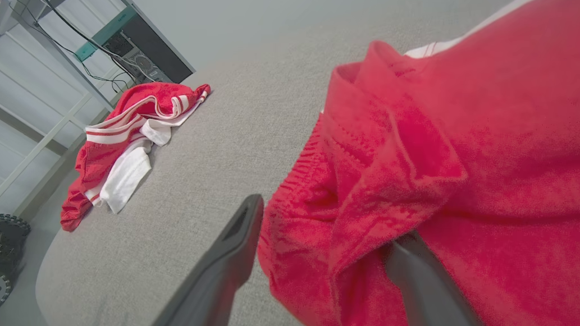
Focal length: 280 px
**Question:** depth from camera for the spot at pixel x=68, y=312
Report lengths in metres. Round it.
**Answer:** 0.28 m

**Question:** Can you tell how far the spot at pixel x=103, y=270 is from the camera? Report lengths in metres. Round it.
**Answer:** 0.28 m

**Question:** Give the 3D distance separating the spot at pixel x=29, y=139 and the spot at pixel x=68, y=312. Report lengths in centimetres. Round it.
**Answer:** 243 cm

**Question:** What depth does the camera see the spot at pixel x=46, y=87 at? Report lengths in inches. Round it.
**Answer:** 79 in

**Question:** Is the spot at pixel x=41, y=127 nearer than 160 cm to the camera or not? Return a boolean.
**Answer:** false

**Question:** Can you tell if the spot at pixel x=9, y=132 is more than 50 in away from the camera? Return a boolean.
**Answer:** true

